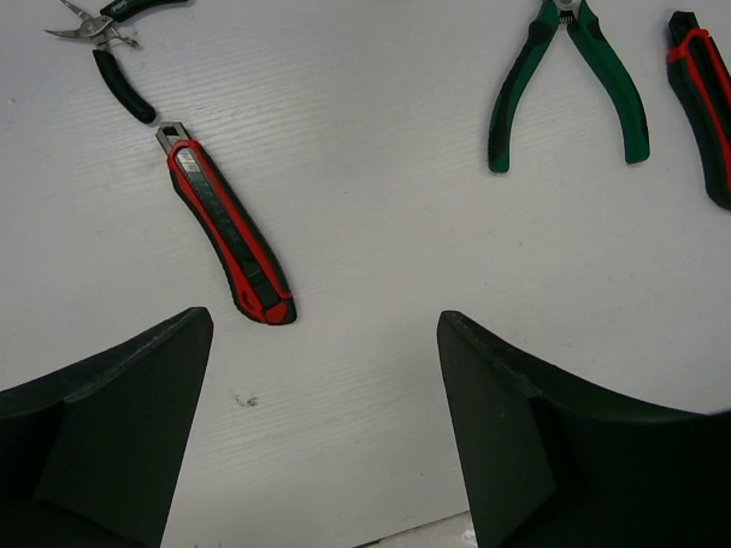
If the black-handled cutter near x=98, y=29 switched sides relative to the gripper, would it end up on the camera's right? Yes.
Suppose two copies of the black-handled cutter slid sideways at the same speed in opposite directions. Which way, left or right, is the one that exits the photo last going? Right.
